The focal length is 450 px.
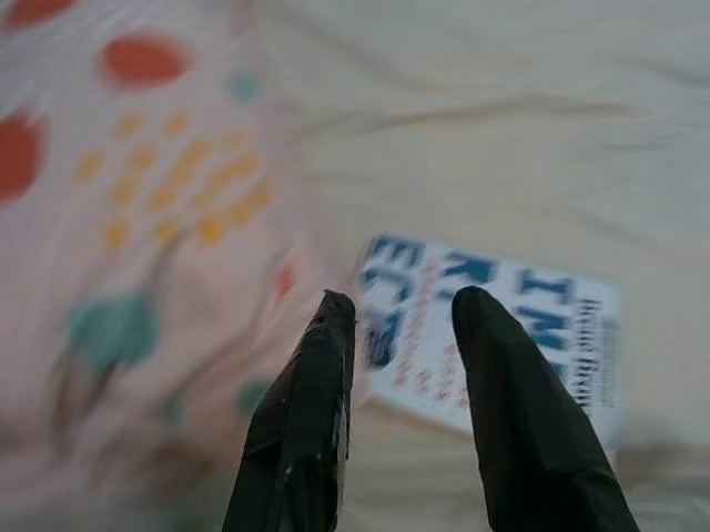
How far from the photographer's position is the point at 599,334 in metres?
0.349

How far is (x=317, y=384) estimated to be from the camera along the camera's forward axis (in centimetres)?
7.3

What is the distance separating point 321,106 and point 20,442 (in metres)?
0.377

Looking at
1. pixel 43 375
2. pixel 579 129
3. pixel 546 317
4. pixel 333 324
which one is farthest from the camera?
pixel 579 129

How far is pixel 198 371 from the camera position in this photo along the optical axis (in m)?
0.260

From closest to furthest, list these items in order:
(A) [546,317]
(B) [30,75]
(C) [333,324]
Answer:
(C) [333,324], (B) [30,75], (A) [546,317]

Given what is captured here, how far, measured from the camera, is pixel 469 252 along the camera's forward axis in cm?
38.5

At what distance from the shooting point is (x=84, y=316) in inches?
9.09

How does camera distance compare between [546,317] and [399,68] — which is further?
[399,68]

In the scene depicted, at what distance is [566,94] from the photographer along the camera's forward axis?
1.543ft

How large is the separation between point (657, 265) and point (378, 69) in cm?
33.6

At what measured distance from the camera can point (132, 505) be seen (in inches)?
11.95

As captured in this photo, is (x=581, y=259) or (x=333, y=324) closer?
(x=333, y=324)

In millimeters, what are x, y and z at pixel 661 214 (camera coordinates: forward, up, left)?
(397, 50, -266)

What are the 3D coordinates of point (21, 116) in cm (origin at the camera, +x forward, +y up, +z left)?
(26.9, 9.2, 20.2)

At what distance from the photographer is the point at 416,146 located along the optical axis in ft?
1.456

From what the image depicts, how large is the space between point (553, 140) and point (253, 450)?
45.5cm

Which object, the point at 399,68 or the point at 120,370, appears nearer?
the point at 120,370

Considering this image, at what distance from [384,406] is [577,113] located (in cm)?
35.3

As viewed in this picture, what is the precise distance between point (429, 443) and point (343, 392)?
11.23 inches

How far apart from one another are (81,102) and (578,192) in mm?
396

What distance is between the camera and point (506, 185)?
1.371 ft

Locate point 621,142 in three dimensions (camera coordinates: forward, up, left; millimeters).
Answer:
(438, 125, -255)
